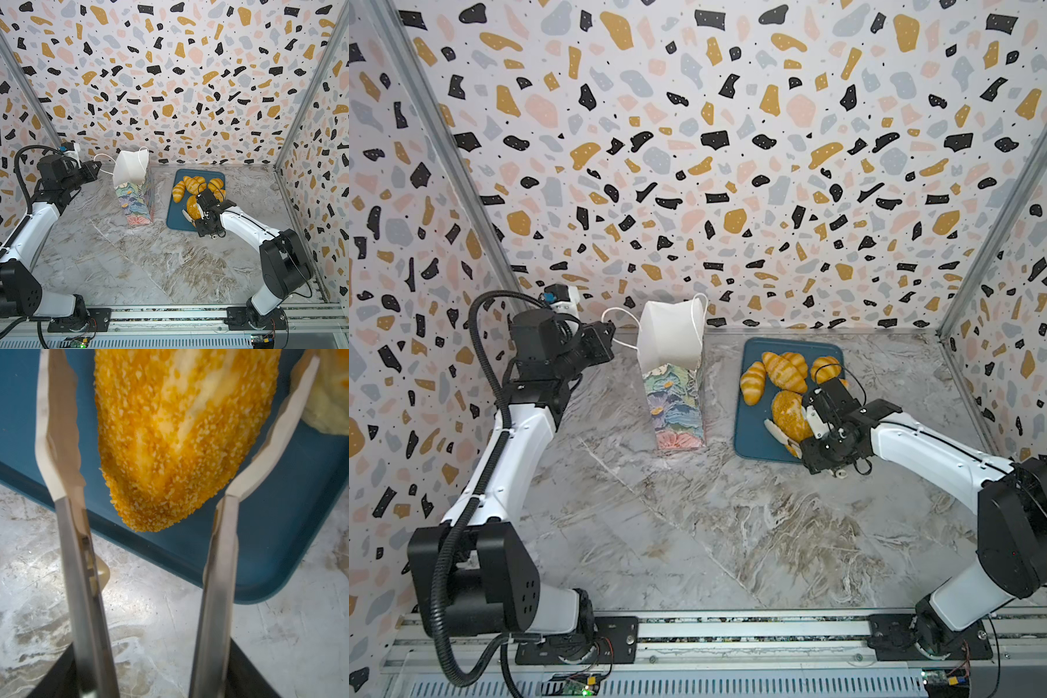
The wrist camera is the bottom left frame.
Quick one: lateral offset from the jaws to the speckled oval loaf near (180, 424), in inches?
0.5 inches to the right
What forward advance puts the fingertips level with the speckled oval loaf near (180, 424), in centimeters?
3.1 centimeters
